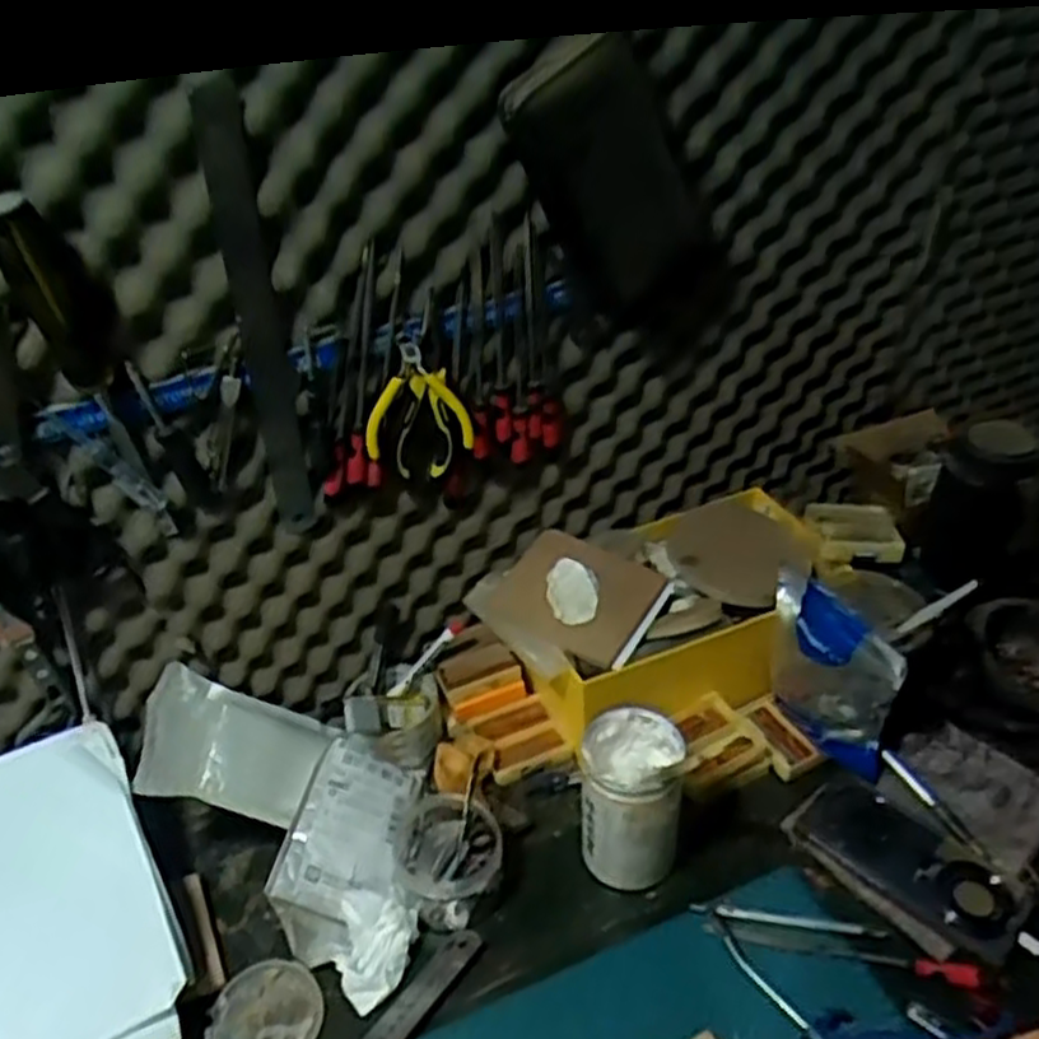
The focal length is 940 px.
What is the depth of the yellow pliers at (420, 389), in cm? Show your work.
Edge pixels: (400, 345), (471, 449)
Actual span parallel to the image plane: about 9.3 cm
Span in pixels = sqrt((471 - 400)^2 + (449 - 345)^2) = 126 px
Depth = focal length * actual span / span in pixels = 940 * 9.3 / 126 = 69.4 cm
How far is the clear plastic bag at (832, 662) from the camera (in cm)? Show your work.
Edge pixels: (781, 570), (874, 780)
Actual span parallel to the image plane: about 19.6 cm
Span in pixels = sqrt((874 - 781)^2 + (780 - 570)^2) = 230 px
Depth = focal length * actual span / span in pixels = 940 * 19.6 / 230 = 80.1 cm
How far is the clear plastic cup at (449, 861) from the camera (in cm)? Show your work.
Edge pixels: (450, 794), (450, 930)
Actual span parallel to the image plane: about 10.5 cm
Span in pixels = 930 - 794 = 136 px
Depth = focal length * actual span / span in pixels = 940 * 10.5 / 136 = 72.6 cm
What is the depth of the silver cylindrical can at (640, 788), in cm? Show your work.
Edge pixels: (639, 707), (619, 892)
Actual span parallel to the image plane: about 14.1 cm
Span in pixels = sqrt((639 - 619)^2 + (892 - 707)^2) = 186 px
Depth = focal length * actual span / span in pixels = 940 * 14.1 / 186 = 71.3 cm
